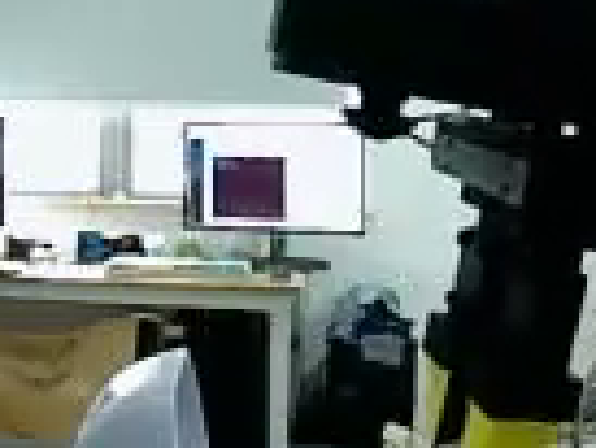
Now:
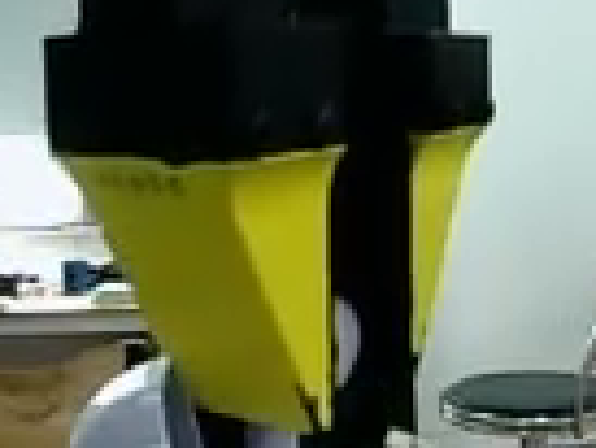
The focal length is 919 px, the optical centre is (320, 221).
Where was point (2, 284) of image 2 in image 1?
[16, 249]
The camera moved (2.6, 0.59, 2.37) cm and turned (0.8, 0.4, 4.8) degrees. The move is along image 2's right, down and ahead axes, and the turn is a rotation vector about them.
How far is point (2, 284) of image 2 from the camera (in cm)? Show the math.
Same point in image 1: (16, 249)
Lens distortion: too large to triangulate
Depth by eye ~ 261.0 cm
